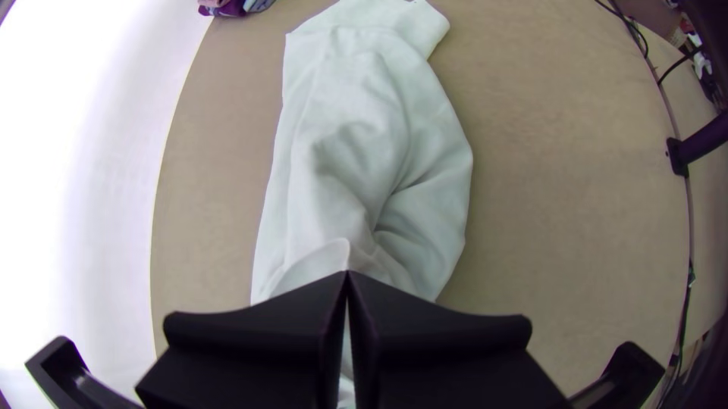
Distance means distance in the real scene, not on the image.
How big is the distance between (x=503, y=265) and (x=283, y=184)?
7.87 inches

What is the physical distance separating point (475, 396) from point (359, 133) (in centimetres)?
17.3

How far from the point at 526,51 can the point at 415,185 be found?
0.681ft

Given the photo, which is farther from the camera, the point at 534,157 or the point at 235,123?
the point at 235,123

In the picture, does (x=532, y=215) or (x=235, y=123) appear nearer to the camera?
(x=532, y=215)

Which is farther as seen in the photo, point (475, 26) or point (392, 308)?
point (475, 26)

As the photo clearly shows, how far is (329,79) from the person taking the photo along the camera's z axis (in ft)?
0.69

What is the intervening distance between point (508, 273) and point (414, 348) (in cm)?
18.4

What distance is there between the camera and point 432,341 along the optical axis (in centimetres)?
3.7

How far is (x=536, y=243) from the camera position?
17.1cm

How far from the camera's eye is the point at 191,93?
0.35 m

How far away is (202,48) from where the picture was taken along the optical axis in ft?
1.22

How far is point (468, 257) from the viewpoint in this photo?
0.19m

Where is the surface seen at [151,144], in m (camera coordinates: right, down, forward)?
(-0.341, -0.115, 0.356)

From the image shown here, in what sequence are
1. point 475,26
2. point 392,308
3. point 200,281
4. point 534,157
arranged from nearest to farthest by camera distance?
1. point 392,308
2. point 534,157
3. point 475,26
4. point 200,281

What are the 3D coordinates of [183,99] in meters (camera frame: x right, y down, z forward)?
(-0.277, -0.188, 0.355)

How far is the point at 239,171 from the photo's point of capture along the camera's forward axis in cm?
27.8

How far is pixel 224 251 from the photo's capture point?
26.8 centimetres

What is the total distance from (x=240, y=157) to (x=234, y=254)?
0.364 feet

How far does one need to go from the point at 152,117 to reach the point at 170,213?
0.654 ft

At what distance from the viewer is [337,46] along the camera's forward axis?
0.730ft

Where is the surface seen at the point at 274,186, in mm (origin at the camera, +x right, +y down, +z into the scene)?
(-65, -21, 233)

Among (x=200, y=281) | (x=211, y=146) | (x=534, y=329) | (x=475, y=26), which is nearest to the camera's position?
(x=534, y=329)
